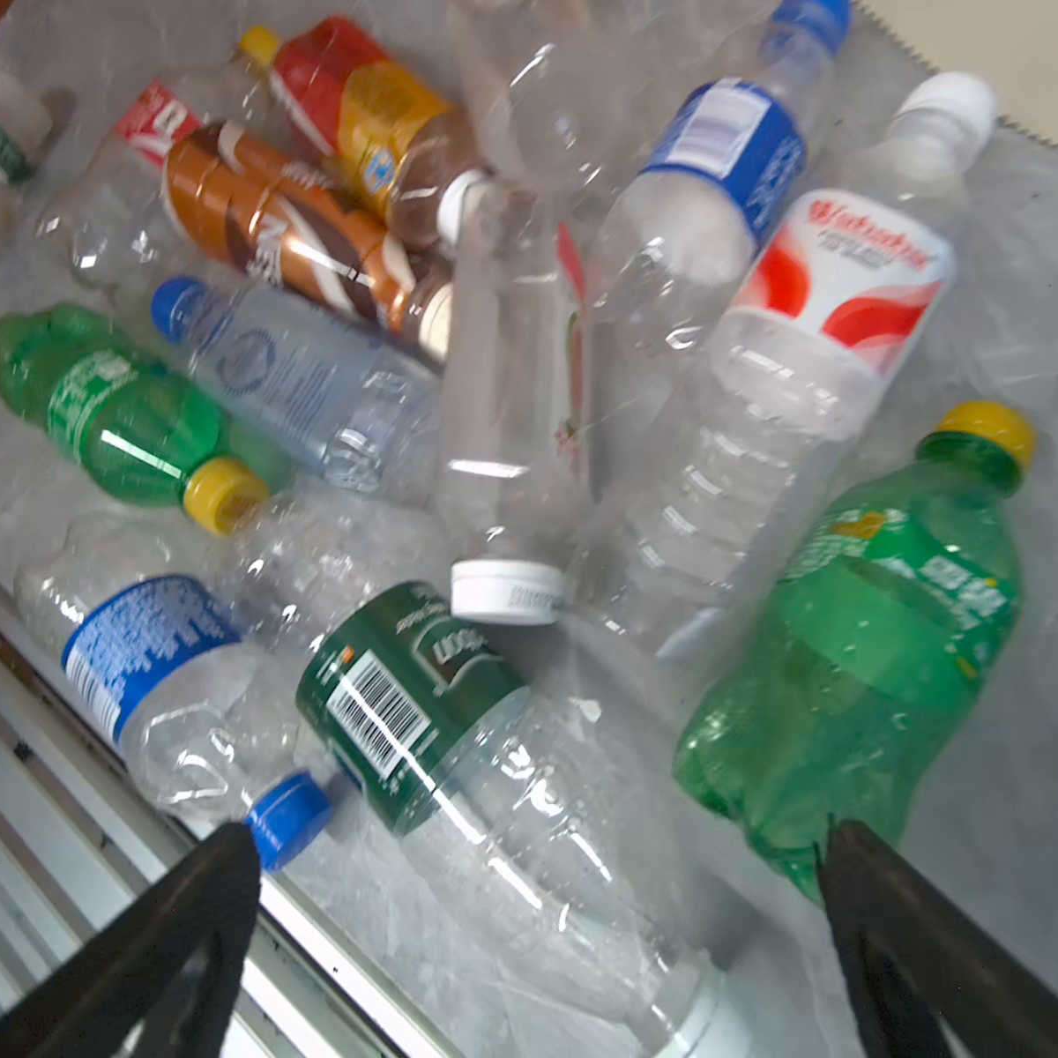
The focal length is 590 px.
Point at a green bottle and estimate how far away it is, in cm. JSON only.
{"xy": [815, 740], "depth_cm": 16.2}
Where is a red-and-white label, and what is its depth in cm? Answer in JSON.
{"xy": [156, 122], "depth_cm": 29.4}
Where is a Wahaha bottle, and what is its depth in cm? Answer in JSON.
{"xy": [762, 420], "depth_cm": 19.2}
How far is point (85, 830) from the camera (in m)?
0.278
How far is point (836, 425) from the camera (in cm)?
18.7
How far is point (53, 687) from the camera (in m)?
0.302
